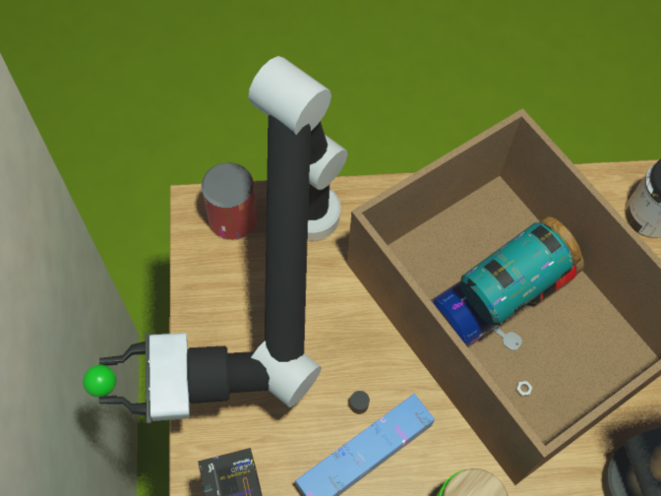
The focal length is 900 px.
The cap at (359,402) has a depth from the camera of 1.23 m.
From where the picture was taken, the box at (367,450) is about 1.19 m away.
From the viewpoint of this photo, the jar at (520,270) is 1.16 m away.
Looking through the camera, pixel (503,348) is about 1.29 m away.
Seen from the camera, the can at (229,200) lies at a depth of 1.27 m.
The straight-line distance between the cap at (359,402) and the box at (367,450) is 0.07 m.
The distance of the jar at (520,270) from pixel (389,196) is about 0.20 m.
Measured from the camera, pixel (64,443) is 1.30 m away.
